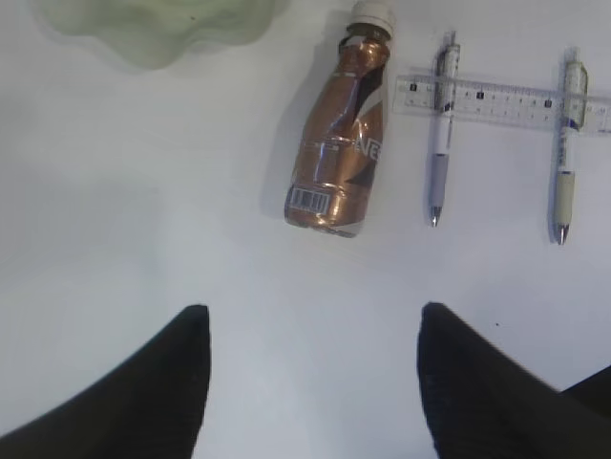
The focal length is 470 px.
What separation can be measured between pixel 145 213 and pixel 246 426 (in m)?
0.19

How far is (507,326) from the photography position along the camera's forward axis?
364 mm

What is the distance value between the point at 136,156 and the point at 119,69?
70 millimetres

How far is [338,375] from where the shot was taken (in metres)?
0.37

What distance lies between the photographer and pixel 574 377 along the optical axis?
0.36m

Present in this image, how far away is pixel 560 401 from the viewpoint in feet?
0.25

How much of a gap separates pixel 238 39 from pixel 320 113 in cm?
7.6

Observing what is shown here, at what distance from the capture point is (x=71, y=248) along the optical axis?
1.251 feet

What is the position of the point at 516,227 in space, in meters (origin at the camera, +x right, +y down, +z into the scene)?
(0.161, 0.010, 0.362)

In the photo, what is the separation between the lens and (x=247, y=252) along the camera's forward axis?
1.224 ft

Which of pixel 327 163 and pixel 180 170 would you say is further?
pixel 180 170

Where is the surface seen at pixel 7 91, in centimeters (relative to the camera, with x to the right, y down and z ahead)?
(-24.1, -9.9, 38.2)

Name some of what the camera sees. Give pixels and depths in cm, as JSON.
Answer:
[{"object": "bottle", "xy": [338, 154], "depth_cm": 31.2}]

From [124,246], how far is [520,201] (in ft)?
1.02

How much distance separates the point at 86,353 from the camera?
0.38 metres

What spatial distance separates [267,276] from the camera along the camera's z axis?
37.3cm
